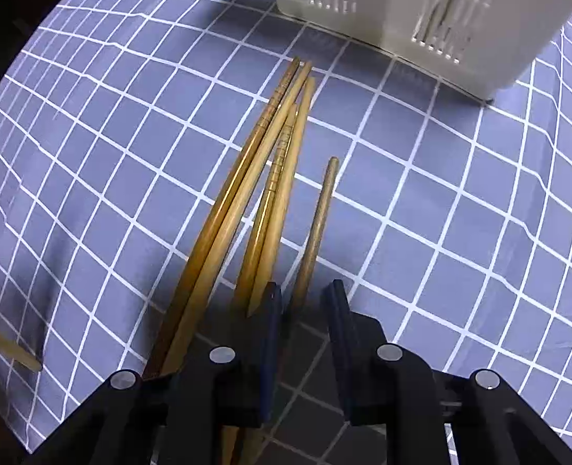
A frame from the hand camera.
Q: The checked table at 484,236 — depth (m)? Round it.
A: Its depth is about 0.12 m.
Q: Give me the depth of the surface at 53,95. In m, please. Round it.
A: 0.17 m.
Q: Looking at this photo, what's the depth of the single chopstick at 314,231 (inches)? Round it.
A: Roughly 5 in from the viewpoint.
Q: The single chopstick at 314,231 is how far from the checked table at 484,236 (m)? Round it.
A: Around 0.08 m, point to point.
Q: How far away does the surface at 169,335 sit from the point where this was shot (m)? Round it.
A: The surface at 169,335 sits about 0.13 m away.
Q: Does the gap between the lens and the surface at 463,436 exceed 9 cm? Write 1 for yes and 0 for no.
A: 0
